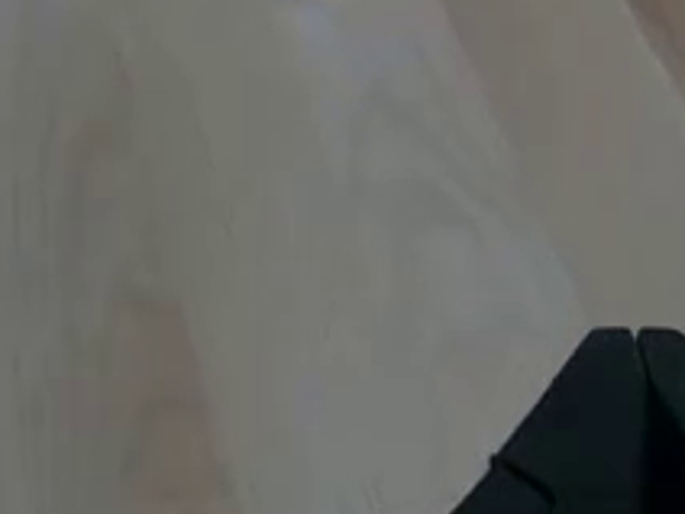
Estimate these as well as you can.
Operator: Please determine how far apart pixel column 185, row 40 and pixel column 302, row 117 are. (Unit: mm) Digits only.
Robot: 45
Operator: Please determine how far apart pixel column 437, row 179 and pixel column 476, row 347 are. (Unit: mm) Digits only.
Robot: 45
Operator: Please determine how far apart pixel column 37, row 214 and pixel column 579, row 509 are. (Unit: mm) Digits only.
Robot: 240
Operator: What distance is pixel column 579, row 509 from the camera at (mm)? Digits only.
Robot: 65
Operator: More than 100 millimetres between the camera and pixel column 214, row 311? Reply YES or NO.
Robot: YES
